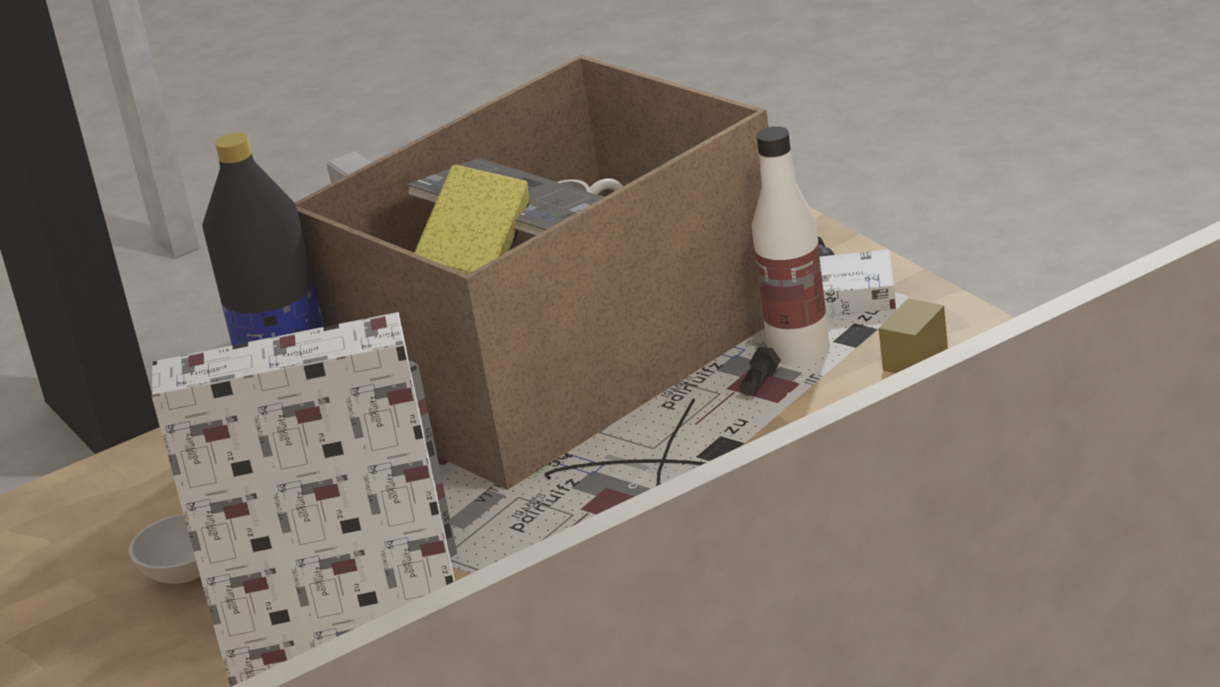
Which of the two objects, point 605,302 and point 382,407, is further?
point 605,302

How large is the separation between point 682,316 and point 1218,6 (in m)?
2.59

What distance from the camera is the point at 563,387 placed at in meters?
2.36

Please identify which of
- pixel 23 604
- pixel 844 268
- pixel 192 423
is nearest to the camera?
pixel 192 423

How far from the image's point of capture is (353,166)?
381.2 cm

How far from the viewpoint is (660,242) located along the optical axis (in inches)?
94.18

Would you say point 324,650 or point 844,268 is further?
point 844,268

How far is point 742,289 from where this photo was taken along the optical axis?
2.49 meters

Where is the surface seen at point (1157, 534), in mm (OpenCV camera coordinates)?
(430, 150, 2027)

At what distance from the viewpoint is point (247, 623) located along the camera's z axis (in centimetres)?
204.5

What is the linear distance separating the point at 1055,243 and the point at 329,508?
2.26 metres

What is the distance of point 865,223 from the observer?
165.49 inches

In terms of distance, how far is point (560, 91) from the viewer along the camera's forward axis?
2.60 m

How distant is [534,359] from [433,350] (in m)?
0.09

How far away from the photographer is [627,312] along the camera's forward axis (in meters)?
2.39

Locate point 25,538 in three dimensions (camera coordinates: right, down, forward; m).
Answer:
(-0.540, 0.180, 2.389)

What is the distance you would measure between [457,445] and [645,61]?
2604mm

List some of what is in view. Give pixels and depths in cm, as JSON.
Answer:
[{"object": "bottle", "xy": [788, 257], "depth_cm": 240.2}, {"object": "bowl", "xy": [166, 551], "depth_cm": 231.9}]
